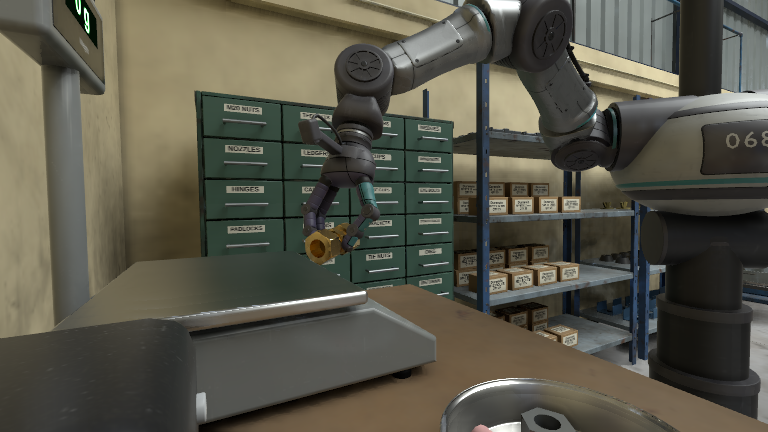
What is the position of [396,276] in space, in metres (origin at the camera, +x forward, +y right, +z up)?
(1.345, 0.049, -0.236)

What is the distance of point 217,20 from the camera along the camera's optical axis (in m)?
1.475

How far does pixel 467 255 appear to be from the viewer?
178.4 centimetres

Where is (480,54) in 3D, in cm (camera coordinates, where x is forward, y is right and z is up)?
(38.9, 10.9, 18.2)

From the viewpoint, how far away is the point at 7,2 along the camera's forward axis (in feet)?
0.843

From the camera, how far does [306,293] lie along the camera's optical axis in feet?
1.025

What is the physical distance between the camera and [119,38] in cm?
132.5

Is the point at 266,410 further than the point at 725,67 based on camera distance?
No

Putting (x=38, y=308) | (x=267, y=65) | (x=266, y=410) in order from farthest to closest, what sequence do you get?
(x=267, y=65) → (x=38, y=308) → (x=266, y=410)

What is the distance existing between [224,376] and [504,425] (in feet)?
0.735

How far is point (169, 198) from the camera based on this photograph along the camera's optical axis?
55.69 inches

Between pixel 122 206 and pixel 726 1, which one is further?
pixel 726 1

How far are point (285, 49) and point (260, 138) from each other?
73.1 centimetres

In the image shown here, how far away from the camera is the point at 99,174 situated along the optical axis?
1059mm

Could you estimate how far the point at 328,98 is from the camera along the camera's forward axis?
170.6cm

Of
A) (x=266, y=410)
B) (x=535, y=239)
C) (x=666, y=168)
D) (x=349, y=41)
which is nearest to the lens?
(x=266, y=410)

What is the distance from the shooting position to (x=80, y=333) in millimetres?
153

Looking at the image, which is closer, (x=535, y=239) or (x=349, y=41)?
(x=349, y=41)

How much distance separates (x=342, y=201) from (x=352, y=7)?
3.497ft

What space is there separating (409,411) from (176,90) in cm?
156.8

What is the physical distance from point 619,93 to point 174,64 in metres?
3.127

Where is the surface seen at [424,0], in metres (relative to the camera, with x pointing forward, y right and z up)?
(1.871, 0.219, 1.167)

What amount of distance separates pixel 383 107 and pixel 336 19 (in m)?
1.537
